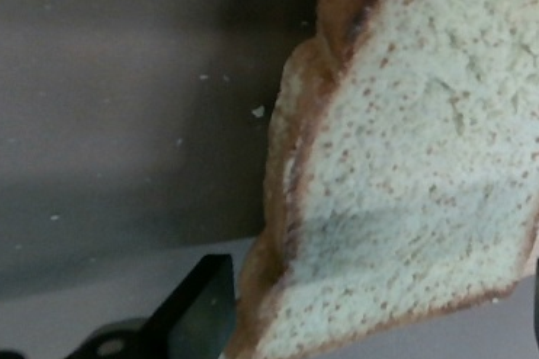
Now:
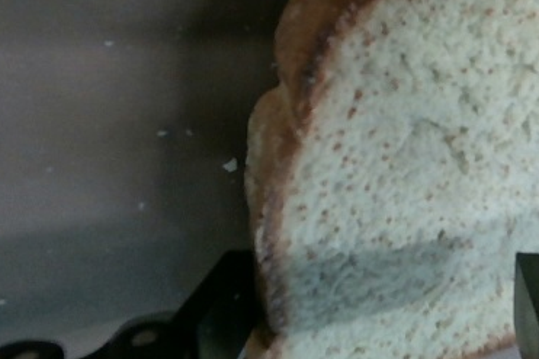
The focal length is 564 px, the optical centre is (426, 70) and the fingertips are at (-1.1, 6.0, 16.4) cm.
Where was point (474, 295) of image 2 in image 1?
[448, 252]
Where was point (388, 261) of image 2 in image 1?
[387, 208]
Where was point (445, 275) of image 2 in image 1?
[428, 228]
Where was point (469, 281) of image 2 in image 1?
[447, 237]
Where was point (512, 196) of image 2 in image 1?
[493, 163]
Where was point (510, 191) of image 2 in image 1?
[493, 157]
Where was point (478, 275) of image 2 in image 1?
[455, 233]
